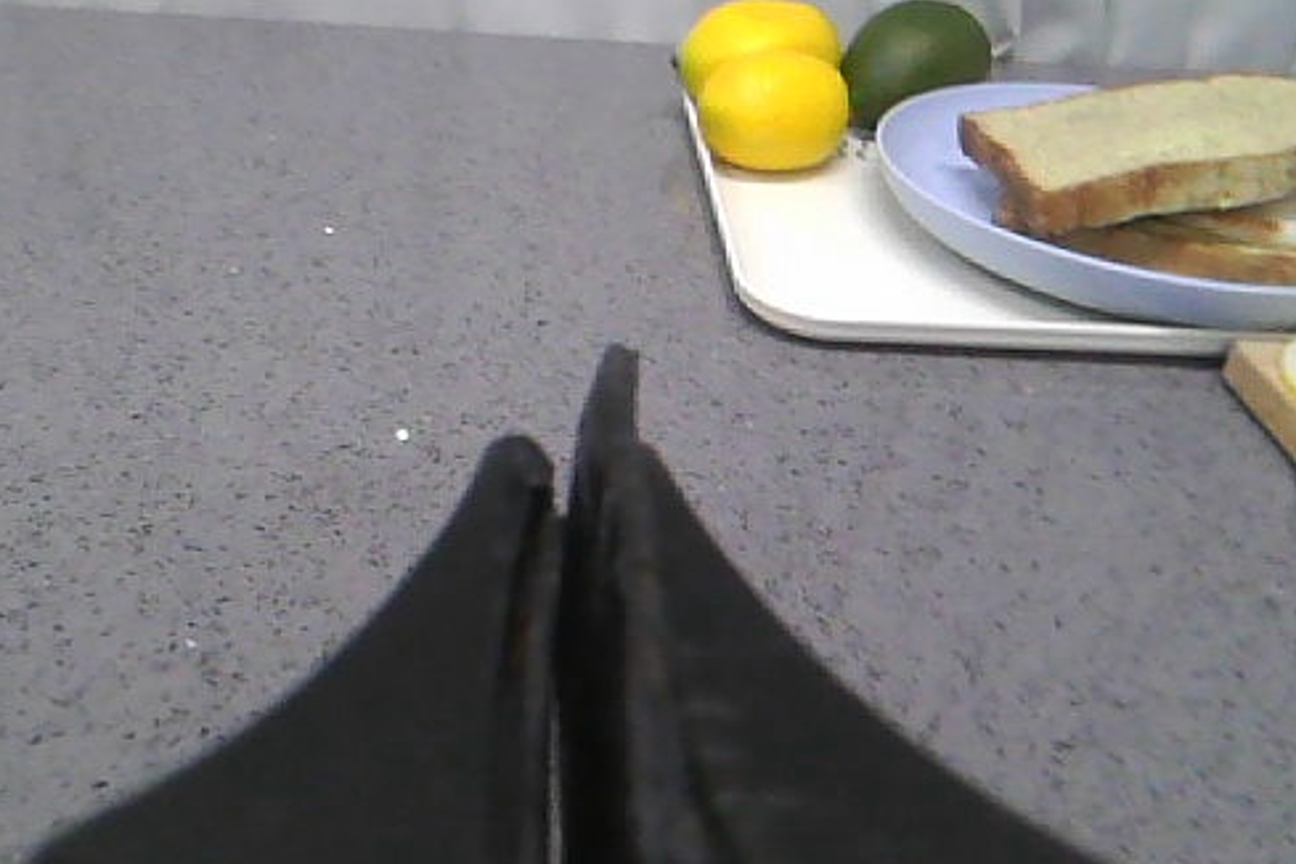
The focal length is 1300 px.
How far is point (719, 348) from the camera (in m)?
0.474
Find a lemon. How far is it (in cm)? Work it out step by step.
Location: (775, 109)
Edge pixels: (698, 109), (846, 109)
Apparent size = 846 - 698 = 148 px
Actual size ≈ 6.7 cm
Depth = focal length * actual size / apparent size = 1300 * 6.7 / 148 = 58.9 cm
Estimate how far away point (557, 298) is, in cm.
49.9
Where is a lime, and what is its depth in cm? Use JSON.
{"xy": [915, 46], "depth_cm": 63.4}
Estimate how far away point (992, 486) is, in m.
0.409
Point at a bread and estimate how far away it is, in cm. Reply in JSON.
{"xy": [1098, 157], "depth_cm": 51.1}
